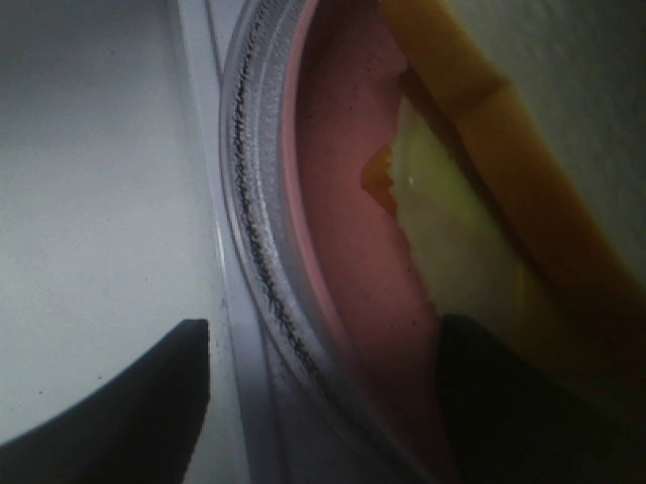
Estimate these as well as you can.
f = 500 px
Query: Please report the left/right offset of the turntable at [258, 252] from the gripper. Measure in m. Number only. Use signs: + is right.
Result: -0.017
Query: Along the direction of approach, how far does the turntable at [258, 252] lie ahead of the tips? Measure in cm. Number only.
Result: 2.5
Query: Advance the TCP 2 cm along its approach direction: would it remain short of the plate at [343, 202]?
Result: Yes.
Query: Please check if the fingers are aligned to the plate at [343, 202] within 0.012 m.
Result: No.
